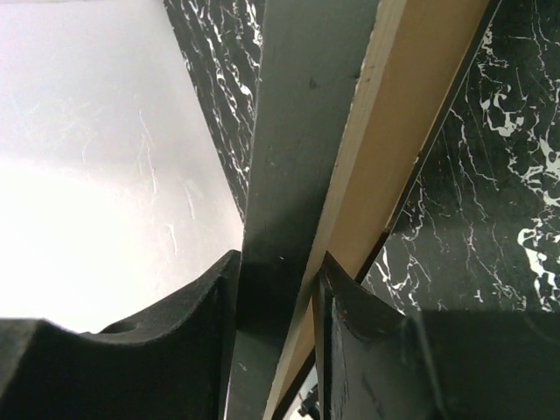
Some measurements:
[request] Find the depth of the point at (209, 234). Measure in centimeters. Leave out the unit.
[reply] 81.4
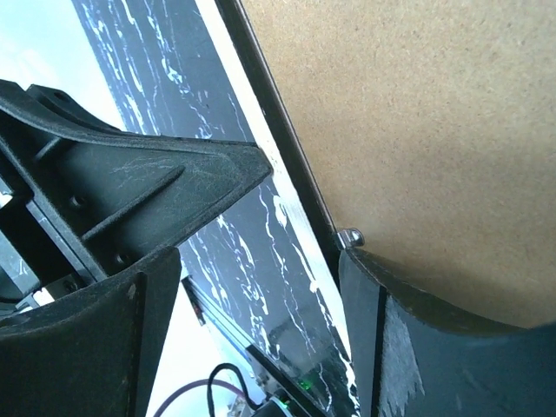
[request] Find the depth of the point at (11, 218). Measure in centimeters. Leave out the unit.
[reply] 14.4
